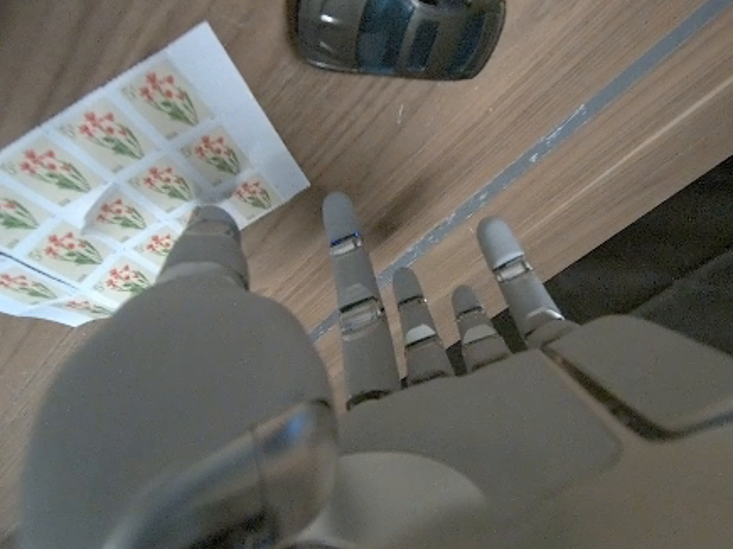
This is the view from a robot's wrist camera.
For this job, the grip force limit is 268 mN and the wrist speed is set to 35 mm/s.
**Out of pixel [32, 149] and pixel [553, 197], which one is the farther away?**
Pixel [553, 197]

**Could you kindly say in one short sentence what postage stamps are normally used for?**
They are stuck on mail to show that postage has been paid.

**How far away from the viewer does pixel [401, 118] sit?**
174 mm

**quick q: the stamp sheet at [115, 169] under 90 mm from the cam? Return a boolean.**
False

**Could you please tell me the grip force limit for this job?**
268 mN

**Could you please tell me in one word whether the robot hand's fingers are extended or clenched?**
Extended

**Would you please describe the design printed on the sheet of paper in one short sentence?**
It has a repeated design of red flowers with green stems and leaves.

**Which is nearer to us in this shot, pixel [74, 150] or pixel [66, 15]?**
Pixel [66, 15]

